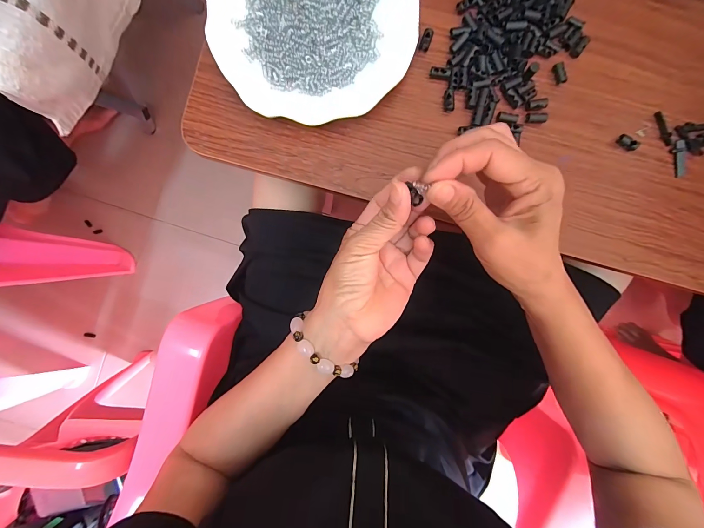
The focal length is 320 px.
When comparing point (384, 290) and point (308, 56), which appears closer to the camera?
point (384, 290)

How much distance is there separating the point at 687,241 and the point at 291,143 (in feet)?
1.323

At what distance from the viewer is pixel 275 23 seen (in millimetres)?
293

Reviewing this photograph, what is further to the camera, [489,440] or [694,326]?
[694,326]

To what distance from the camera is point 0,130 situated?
41.6 centimetres

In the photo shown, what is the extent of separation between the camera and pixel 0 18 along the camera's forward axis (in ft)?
1.057

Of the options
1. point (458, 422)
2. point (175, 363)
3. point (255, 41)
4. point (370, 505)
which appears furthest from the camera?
point (458, 422)

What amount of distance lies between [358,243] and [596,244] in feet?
0.831

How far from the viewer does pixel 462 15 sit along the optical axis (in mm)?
308

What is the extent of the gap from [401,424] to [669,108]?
1.382 ft

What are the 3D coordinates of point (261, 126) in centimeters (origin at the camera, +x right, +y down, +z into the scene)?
(-8.8, -13.3, 30.6)

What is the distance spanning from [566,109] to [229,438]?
441 millimetres

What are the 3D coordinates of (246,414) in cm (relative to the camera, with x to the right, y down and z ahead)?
(-9.0, 12.9, 27.1)

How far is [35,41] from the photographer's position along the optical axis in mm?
340

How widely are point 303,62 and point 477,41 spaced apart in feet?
0.541

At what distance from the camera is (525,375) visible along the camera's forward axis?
15.80 inches

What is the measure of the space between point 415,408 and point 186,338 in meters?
0.278

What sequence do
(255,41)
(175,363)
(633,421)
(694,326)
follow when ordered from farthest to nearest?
(694,326)
(175,363)
(255,41)
(633,421)

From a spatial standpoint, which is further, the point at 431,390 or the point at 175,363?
the point at 431,390

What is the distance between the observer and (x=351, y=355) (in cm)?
24.7

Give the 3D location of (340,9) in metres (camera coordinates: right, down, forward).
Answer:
(-0.011, -0.236, 0.294)

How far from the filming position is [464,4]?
307mm

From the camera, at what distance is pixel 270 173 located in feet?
1.005
